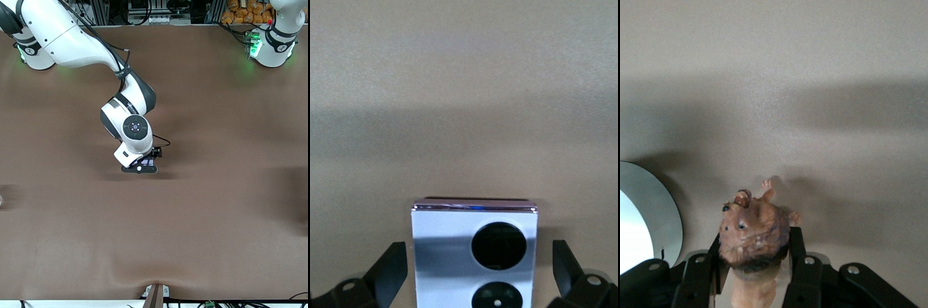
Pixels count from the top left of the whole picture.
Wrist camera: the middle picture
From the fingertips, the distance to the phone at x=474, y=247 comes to 2 centimetres.
